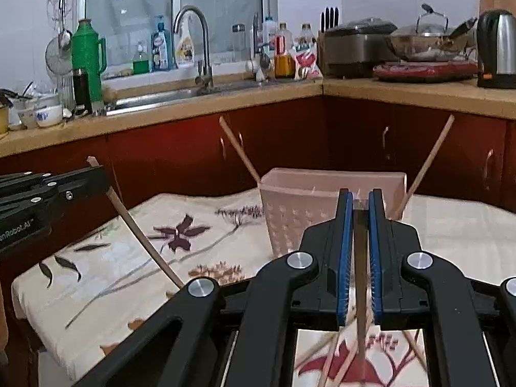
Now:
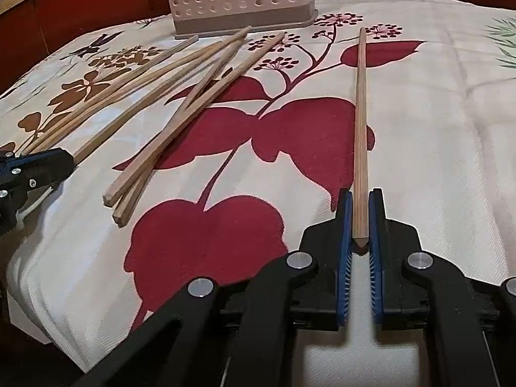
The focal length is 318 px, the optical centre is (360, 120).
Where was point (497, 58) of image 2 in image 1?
out of view
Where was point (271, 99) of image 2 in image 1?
[385, 384]
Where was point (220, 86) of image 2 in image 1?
[343, 368]
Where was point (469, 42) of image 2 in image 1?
out of view
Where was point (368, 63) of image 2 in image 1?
hidden
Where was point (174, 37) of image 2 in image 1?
hidden
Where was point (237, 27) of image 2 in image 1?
hidden
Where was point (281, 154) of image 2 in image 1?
out of view
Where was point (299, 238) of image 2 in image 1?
out of view
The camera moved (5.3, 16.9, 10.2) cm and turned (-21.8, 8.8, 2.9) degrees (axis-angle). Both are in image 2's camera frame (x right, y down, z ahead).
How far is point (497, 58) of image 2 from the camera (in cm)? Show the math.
Same point in image 1: out of view, so can't triangulate
Depth ≈ 25.8 cm
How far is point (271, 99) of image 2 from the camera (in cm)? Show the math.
Same point in image 1: (385, 384)
Lens distortion: too large to triangulate
Depth ≈ 21.0 cm
